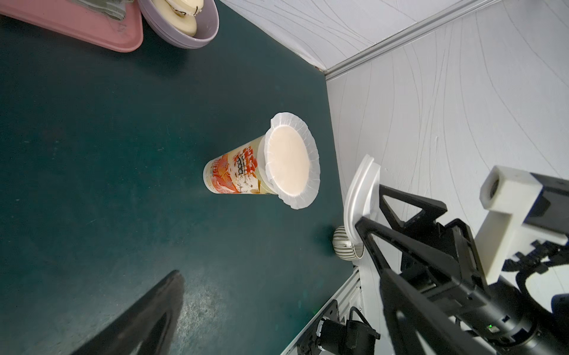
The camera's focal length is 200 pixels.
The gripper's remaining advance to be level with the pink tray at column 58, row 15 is 21.5 cm.
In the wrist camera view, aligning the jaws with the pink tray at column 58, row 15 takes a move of 25.5 cm to the left and 13.6 cm up.
